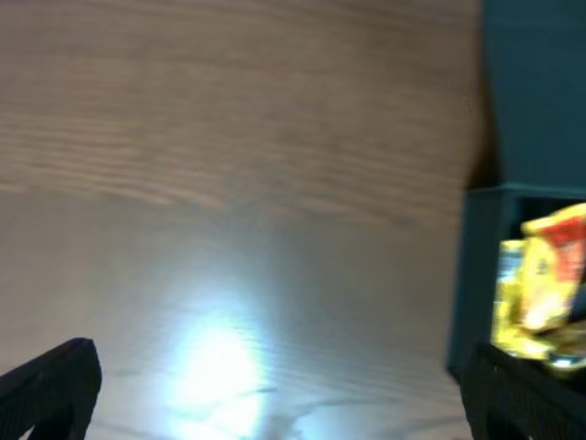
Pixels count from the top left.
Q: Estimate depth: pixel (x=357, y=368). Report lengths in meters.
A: about 0.409 m
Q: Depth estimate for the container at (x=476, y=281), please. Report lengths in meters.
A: about 0.357 m
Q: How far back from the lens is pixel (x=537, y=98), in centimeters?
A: about 34.8 cm
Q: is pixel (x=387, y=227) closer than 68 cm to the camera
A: yes
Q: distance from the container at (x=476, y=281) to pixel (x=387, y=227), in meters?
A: about 0.094 m
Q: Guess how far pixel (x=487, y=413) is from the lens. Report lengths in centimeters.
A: about 8.6 cm
